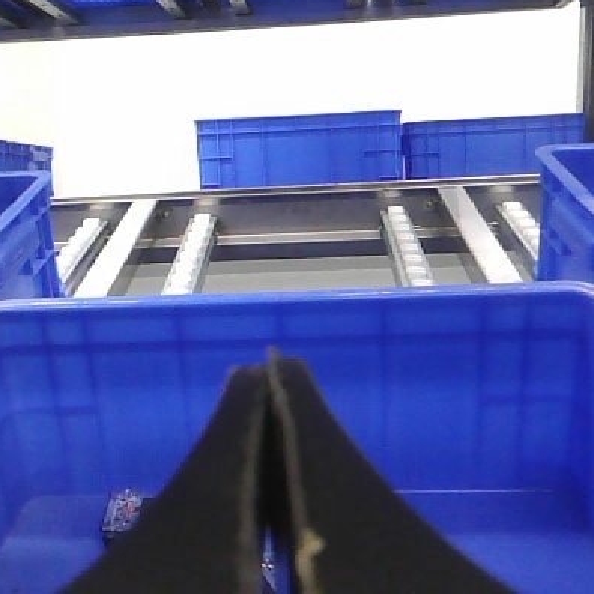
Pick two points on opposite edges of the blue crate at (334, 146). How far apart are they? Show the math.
Actual size ≈ 41.4 cm
Opposite edges: (199, 155), (399, 145)
Size in pixels = sqrt((399 - 199)^2 + (155 - 145)^2) = 200 px
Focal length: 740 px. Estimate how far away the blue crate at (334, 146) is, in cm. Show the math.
Depth = focal length * actual size / size in pixels = 740 * 41.4 / 200 = 153.2 cm
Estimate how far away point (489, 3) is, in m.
2.116
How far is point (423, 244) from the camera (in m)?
1.130
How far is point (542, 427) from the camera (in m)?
0.516
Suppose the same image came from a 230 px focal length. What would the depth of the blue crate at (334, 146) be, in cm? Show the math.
Depth = focal length * actual size / size in pixels = 230 * 41.4 / 200 = 47.6 cm
